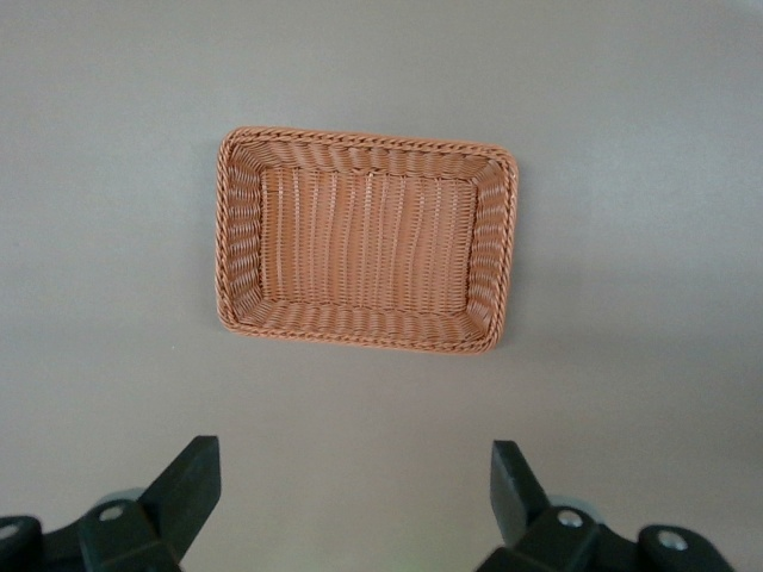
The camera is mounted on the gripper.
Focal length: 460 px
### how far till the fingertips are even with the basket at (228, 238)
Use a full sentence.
Ignoring sideways offset, the basket at (228, 238) is ahead of the fingertips along the gripper's axis by 394 mm.

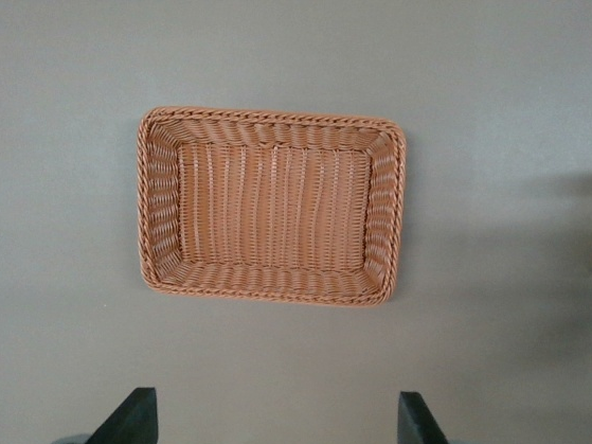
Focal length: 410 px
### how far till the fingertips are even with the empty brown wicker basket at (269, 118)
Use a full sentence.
Ignoring sideways offset, the empty brown wicker basket at (269, 118) is ahead of the fingertips along the gripper's axis by 377 mm.

